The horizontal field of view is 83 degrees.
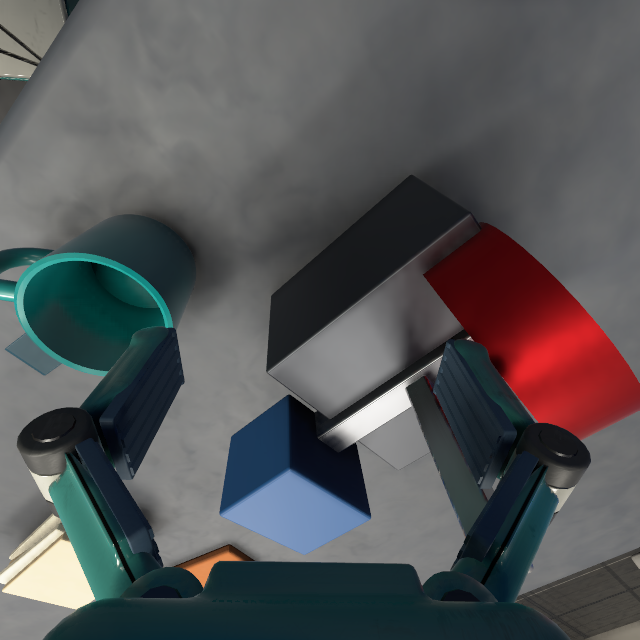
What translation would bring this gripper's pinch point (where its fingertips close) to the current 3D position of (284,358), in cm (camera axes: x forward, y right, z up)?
(5.8, -1.6, -0.6)

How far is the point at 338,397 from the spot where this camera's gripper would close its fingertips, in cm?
8.4

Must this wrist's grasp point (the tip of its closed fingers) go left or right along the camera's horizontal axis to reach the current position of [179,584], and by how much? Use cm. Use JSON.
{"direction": "left", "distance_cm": 2.0}

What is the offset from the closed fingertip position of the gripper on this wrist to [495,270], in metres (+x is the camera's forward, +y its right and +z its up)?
(0.009, 0.073, 0.034)

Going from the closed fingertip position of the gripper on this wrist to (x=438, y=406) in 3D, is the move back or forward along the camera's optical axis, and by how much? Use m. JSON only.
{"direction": "forward", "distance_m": 0.039}

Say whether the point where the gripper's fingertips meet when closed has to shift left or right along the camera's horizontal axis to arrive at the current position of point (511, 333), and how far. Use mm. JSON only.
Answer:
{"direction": "right", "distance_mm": 75}

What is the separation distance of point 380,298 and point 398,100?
0.408ft

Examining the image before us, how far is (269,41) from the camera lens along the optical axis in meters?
0.193

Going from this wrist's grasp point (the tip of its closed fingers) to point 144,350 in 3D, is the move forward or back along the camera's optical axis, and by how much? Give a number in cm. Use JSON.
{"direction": "back", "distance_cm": 2.3}

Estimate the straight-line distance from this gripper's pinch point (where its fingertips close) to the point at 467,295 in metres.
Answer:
0.069

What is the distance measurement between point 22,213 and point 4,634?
2.227 feet

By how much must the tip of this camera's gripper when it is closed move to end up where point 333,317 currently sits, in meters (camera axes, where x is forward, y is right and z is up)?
(0.048, 0.010, 0.016)

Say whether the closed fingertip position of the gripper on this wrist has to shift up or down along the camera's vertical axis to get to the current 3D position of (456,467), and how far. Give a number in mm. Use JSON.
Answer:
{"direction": "down", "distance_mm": 46}

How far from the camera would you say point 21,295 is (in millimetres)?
178

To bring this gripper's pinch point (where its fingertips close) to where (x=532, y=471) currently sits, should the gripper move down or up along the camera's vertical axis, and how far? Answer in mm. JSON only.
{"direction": "down", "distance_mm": 23}

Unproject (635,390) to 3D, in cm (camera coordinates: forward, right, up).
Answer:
(13.3, 11.6, -2.6)

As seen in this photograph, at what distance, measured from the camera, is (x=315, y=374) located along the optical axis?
0.660ft

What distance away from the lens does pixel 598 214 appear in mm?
261

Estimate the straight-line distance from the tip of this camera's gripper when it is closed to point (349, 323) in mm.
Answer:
54

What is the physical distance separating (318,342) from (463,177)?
0.151 metres
